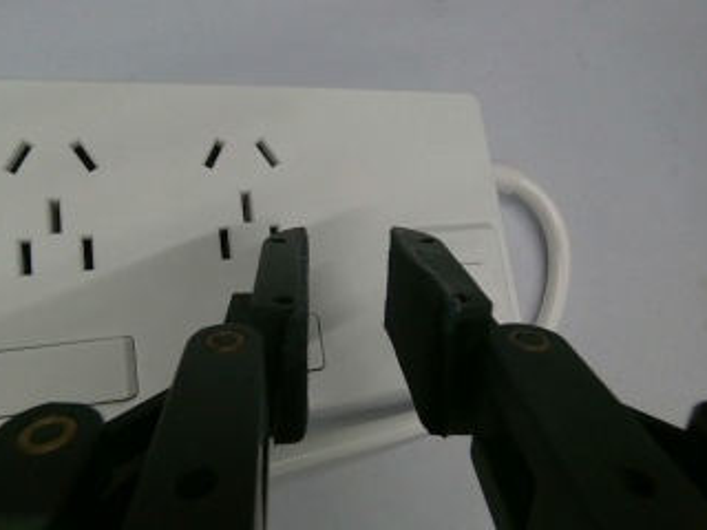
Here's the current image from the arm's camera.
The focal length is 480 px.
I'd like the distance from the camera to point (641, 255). The depth is 0.199 meters.
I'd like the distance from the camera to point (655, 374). The depth is 0.191 meters.
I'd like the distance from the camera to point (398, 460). The depth is 0.148 meters.
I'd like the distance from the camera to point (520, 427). The depth is 0.064 meters.
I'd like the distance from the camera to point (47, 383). The depth is 0.097 meters.
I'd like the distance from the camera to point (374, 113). The depth is 0.138 meters.
